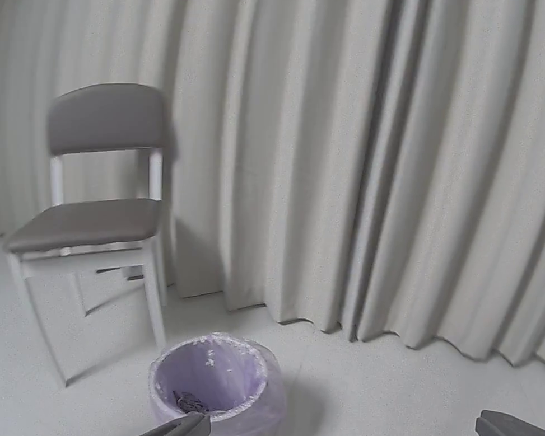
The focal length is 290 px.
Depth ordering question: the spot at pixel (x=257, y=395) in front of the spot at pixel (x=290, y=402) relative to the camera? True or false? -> True.
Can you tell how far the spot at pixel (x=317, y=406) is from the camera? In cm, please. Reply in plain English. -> The spot at pixel (x=317, y=406) sits about 67.2 cm away.
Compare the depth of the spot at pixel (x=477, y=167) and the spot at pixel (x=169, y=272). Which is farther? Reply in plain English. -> The spot at pixel (x=169, y=272) sits farther back.
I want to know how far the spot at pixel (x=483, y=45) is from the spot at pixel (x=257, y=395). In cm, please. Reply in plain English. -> Roughly 102.4 cm in a straight line.
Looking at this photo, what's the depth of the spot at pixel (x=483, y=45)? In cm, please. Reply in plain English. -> I'd estimate 62.6 cm.
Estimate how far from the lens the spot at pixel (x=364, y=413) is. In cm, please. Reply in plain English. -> Roughly 63.9 cm.
